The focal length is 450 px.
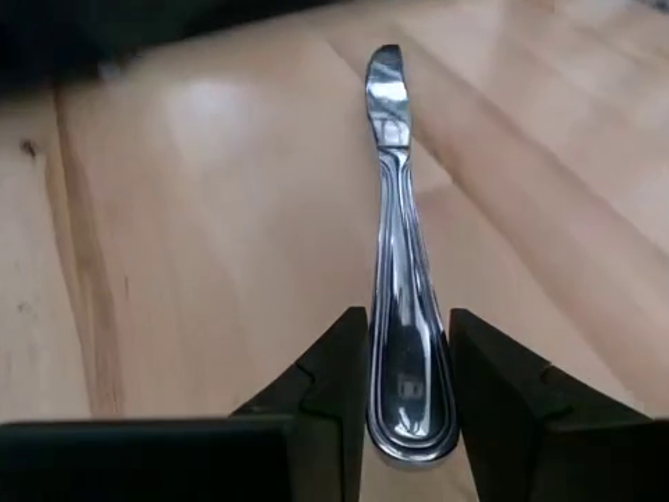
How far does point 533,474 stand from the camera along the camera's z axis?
59 millimetres

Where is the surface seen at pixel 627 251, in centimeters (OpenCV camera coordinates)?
(10.0, 0.0, 14.6)

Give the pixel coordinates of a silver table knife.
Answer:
(393, 239)

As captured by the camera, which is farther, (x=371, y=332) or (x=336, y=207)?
(x=336, y=207)

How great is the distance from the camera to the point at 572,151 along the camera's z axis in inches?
7.06

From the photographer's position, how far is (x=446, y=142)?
0.187 m

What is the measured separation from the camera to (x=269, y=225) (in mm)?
164

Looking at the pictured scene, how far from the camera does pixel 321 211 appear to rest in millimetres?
167

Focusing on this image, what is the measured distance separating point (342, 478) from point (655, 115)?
0.695 ft

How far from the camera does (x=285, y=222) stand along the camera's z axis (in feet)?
0.538

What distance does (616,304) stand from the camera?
0.134 metres

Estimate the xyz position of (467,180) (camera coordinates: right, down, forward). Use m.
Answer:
(0.052, -0.027, 0.172)

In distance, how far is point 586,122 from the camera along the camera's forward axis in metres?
0.191

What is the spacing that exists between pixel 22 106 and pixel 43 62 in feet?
0.085

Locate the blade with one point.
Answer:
(386,84)

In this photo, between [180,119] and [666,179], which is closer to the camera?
[666,179]

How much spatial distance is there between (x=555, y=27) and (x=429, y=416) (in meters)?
0.248

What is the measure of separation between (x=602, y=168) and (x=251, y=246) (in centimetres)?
14.0

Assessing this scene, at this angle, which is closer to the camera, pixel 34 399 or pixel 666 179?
pixel 34 399
